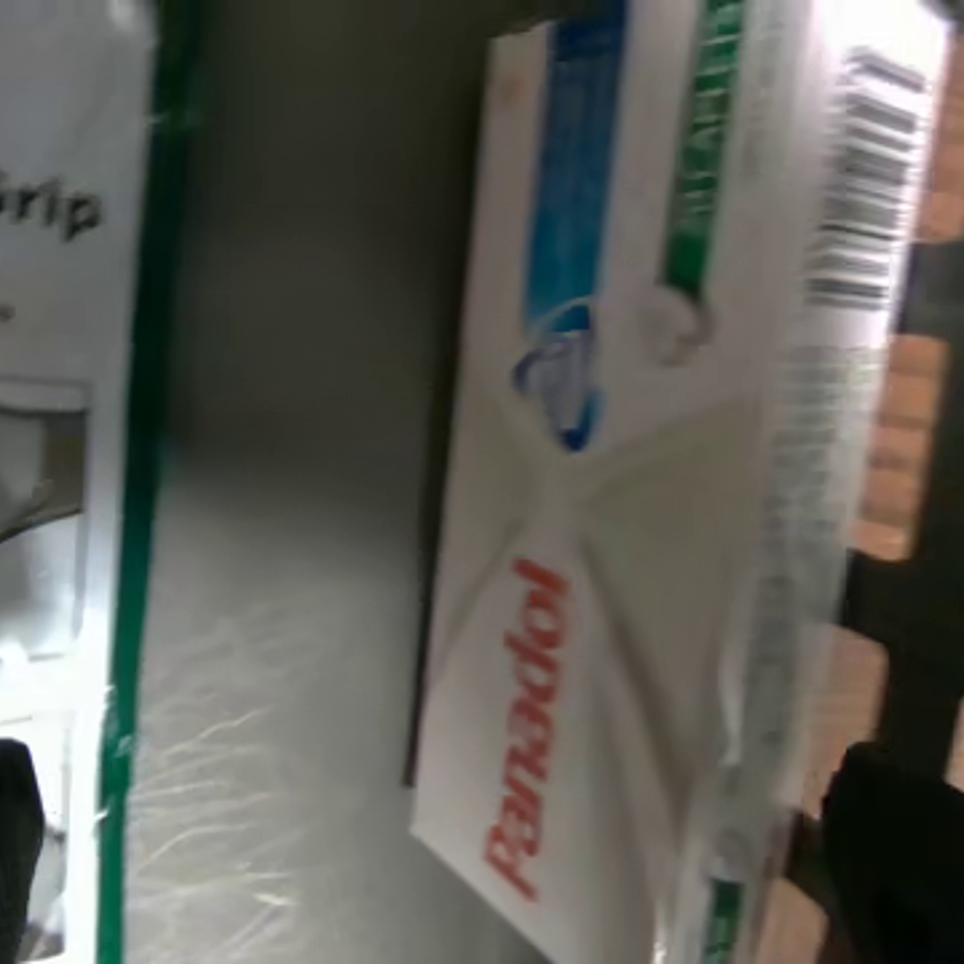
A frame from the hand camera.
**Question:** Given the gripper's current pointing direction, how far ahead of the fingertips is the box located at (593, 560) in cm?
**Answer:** 2.3

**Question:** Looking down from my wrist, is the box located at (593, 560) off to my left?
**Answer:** nope

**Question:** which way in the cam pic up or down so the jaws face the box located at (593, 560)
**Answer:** up

